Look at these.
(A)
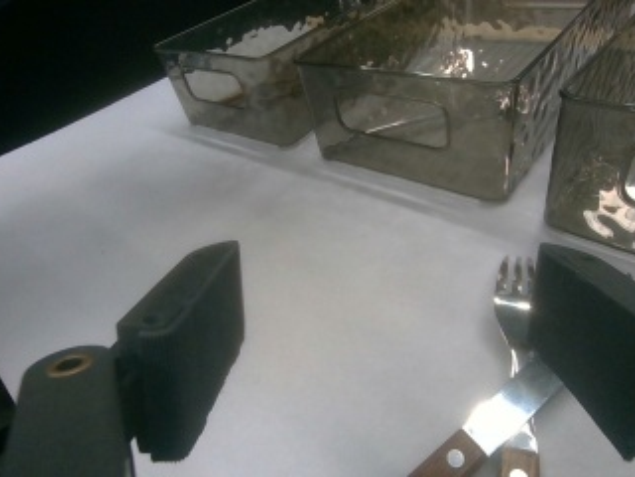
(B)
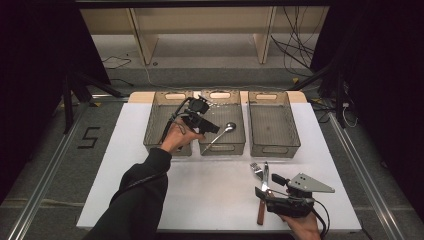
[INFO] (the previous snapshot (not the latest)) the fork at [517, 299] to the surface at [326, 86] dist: 7 inches
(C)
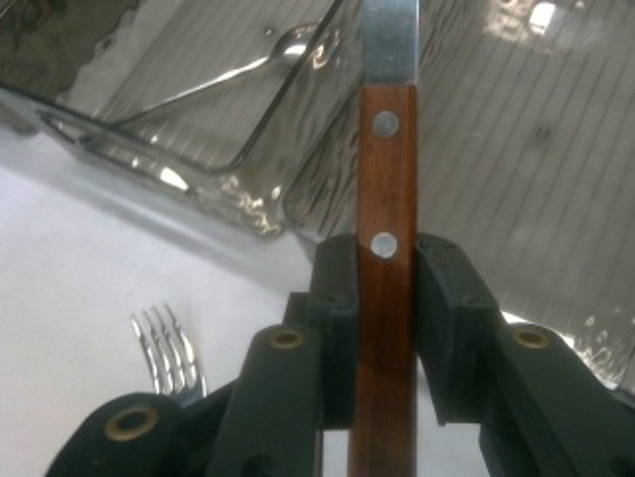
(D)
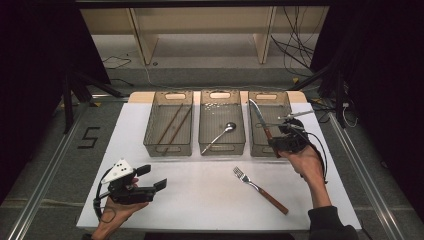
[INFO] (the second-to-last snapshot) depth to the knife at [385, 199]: 3 inches
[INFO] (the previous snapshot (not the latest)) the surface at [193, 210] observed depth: 10 inches
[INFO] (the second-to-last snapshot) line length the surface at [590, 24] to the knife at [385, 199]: 10 inches
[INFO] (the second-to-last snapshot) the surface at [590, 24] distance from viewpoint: 10 inches
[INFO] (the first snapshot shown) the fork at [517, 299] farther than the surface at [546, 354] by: 4 inches
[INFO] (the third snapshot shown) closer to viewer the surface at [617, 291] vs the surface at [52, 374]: the surface at [617, 291]
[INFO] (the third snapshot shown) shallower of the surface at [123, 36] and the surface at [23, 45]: the surface at [23, 45]
